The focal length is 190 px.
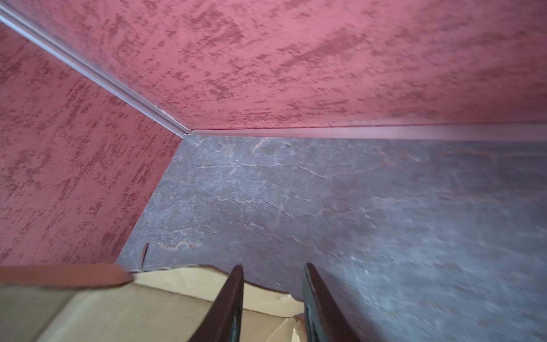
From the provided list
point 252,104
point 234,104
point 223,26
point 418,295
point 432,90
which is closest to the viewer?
point 418,295

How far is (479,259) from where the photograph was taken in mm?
159

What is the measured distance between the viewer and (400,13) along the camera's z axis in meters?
0.15

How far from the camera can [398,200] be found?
0.697 feet

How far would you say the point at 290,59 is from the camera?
0.777ft

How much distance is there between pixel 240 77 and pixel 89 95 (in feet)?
1.84

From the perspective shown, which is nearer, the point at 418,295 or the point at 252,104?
the point at 418,295

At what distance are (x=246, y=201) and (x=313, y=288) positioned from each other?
292 millimetres

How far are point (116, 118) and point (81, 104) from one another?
0.09 meters

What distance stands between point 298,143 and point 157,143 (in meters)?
0.60

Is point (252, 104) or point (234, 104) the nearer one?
point (252, 104)

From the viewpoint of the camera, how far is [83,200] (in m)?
0.59

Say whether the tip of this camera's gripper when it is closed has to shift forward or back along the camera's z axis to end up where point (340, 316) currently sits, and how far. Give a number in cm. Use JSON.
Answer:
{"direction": "back", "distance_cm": 3.0}

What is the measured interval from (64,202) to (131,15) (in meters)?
0.57

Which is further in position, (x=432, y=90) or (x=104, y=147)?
(x=104, y=147)

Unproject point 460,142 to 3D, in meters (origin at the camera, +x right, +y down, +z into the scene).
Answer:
(0.200, -0.025, 0.200)

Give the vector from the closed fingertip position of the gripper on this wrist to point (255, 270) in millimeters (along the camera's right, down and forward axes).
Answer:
(-21, 92, 189)

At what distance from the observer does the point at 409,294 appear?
0.18 m

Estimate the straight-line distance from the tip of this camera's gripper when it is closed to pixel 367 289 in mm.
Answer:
156

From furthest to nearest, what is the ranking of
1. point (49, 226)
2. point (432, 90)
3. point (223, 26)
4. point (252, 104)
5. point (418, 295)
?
point (49, 226), point (252, 104), point (223, 26), point (432, 90), point (418, 295)

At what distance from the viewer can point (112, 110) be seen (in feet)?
2.02

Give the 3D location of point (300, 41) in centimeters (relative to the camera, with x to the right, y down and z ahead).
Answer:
(3.3, -12.8, 20.9)

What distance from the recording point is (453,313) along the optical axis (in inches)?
6.12

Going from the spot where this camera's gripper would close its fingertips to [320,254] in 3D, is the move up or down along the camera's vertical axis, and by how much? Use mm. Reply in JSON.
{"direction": "down", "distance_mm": 51}

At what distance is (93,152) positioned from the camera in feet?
1.95

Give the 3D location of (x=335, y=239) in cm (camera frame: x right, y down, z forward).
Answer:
(8.1, 8.3, 23.5)

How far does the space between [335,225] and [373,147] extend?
0.11 meters
